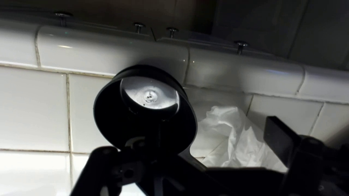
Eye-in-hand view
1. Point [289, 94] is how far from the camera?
26.6cm
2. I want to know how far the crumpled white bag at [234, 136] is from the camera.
21.9cm
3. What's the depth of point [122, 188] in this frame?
28.8cm
